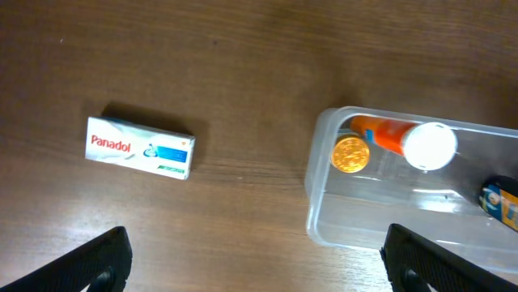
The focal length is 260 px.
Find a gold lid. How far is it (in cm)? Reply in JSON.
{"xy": [350, 156], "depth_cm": 27.1}
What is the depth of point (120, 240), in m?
0.089
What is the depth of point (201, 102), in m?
0.314
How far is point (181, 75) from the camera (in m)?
0.307
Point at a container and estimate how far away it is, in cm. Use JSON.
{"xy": [380, 195], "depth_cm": 34.0}
